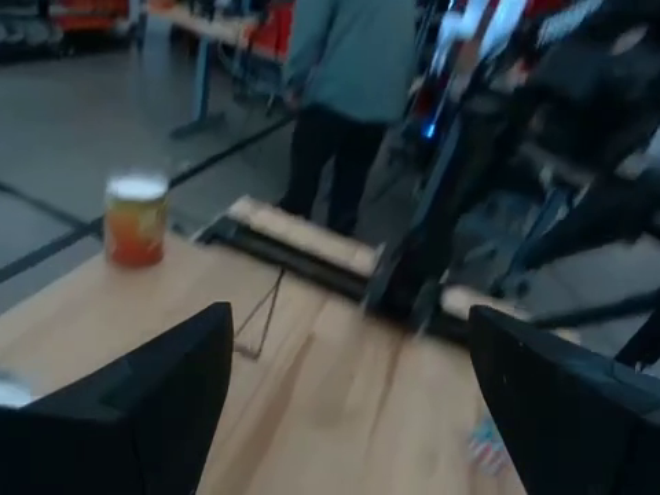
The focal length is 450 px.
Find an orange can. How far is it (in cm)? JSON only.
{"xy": [138, 190], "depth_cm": 48.5}
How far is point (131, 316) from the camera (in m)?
0.461
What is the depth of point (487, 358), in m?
0.098
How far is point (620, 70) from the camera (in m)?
0.266
